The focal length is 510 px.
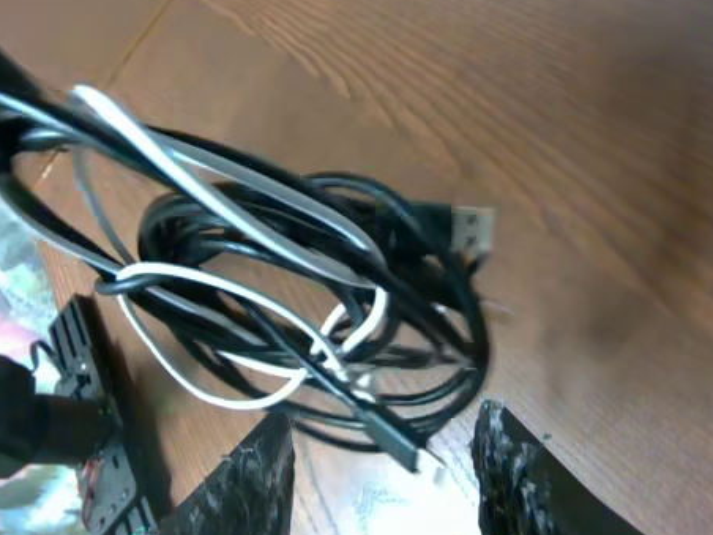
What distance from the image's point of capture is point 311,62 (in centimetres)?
56.1

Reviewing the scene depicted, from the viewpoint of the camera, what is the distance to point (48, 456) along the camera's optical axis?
18.21 inches

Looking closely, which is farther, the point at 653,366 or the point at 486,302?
the point at 486,302

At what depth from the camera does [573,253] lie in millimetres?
331

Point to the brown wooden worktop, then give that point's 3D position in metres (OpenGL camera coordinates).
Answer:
(660, 179), at (0.192, 0.056, -0.315)

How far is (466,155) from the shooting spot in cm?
40.4

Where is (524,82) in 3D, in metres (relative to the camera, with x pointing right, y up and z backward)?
(0.132, 0.144, -0.397)

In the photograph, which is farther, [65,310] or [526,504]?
[65,310]

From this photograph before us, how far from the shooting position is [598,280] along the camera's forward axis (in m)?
0.316

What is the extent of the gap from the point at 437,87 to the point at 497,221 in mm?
149

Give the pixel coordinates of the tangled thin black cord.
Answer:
(346, 191)

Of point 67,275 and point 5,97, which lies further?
point 67,275

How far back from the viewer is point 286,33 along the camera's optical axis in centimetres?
60.9

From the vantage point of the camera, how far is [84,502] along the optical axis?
480mm

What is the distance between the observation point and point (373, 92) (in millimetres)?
490

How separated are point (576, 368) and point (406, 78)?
0.301 metres

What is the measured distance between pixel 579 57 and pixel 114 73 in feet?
2.514

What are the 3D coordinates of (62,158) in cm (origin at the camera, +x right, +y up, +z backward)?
(-48.6, 18.0, -85.8)

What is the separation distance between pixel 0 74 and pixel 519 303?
30.4 centimetres
